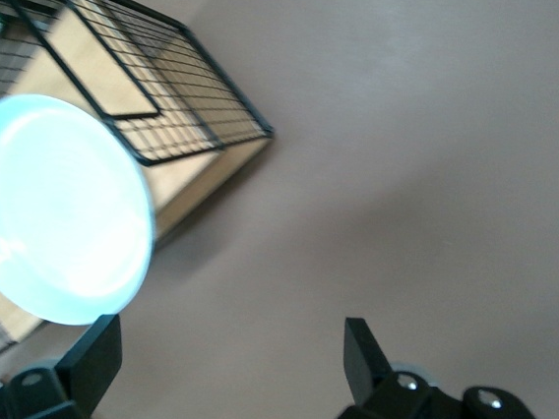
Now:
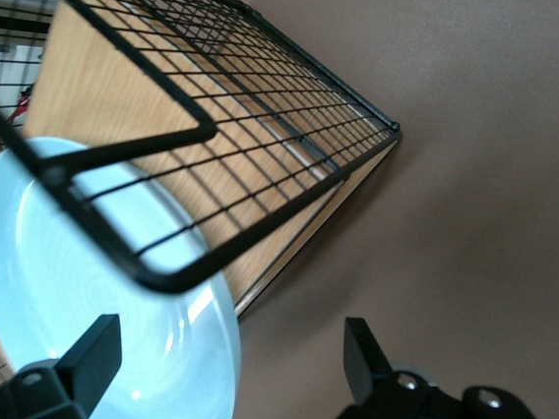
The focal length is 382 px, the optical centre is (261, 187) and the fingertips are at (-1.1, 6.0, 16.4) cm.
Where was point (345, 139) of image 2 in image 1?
[233, 130]
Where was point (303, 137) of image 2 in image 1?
[206, 125]
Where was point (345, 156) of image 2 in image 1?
[229, 140]
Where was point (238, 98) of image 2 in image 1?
[175, 98]
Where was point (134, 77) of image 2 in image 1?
[113, 72]
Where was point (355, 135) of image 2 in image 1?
[241, 129]
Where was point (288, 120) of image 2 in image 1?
[200, 114]
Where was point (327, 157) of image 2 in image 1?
[217, 138]
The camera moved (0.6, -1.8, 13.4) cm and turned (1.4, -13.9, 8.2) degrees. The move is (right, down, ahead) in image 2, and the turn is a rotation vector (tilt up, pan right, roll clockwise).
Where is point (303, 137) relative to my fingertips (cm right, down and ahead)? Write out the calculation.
Match in image 1: (206, 125)
Lens distortion: small
Corrected for the turn = (206, 125) rotated by (-1.4, 13.9, -8.2) degrees = (291, 137)
Shift in x = 291 - 303 = -12 px
Pixels from centre = 291 - 261 = 30 px
Depth = (focal length * move right - pixels from centre * move ahead) / shift = (382 * 0.6 - 30 * 13.4) / (-12) = (229.2 - 402) / (-12) = -172.8 / (-12) = 14.4 cm
Right of the camera = (x - centre x) * depth / focal length = (303 - 261) * 14.4 / 382 = 1.6 cm
Down from the camera = (y - centre y) * depth / focal length = (137 - 187) * 14.4 / 382 = -1.9 cm
From the fingertips = (right, down, depth) - fingertips = (1.6, -1.9, 14.4) - (-1.1, 6.0, 16.4) = (2.7, -7.9, -2.0) cm
Between the fingers? no
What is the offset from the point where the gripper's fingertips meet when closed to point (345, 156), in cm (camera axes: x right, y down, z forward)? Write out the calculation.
Match in image 1: (229, 140)
Lens distortion: small
Corrected for the turn = (229, 140) rotated by (-1.4, 13.9, -8.2) degrees = (316, 148)
Shift in x = 316 - 345 = -29 px
Pixels from centre = 316 - 261 = 55 px
Depth = (focal length * move right - pixels from centre * move ahead) / shift = (382 * 0.6 - 55 * 13.4) / (-29) = (229.2 - 737) / (-29) = -507.8 / (-29) = 17.5 cm
Right of the camera = (x - centre x) * depth / focal length = (345 - 261) * 17.5 / 382 = 3.8 cm
Down from the camera = (y - centre y) * depth / focal length = (156 - 187) * 17.5 / 382 = -1.4 cm
From the fingertips = (right, down, depth) - fingertips = (3.8, -1.4, 17.5) - (-1.1, 6.0, 16.4) = (4.9, -7.4, 1.1) cm
Between the fingers? no
